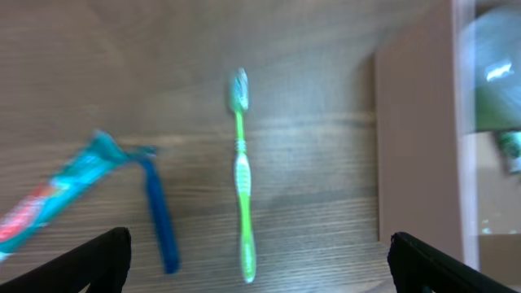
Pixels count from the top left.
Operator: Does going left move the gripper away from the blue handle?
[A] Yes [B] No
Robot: B
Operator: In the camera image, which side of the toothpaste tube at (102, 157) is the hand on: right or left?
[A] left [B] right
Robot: B
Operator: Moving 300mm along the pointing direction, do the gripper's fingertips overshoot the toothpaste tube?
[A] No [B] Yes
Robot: B
